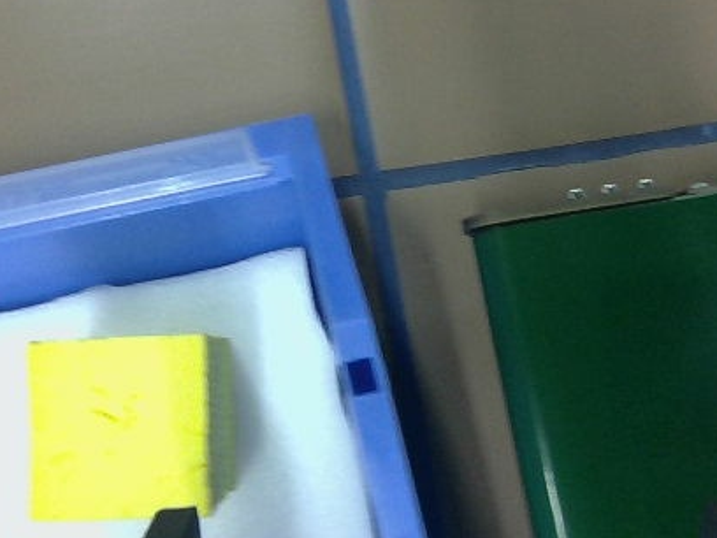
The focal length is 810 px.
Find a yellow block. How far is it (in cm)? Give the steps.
Location: (127, 410)
Edge pixels: (127, 339), (134, 518)
Apparent size = √((134 - 127)² + (518 - 339)²) = 179 px
True size ≈ 5.9 cm
Depth = focal length · true size / apparent size = 810 · 5.9 / 179 = 26.7 cm
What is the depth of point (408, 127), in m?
0.388
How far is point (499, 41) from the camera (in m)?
0.396
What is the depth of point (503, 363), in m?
0.307
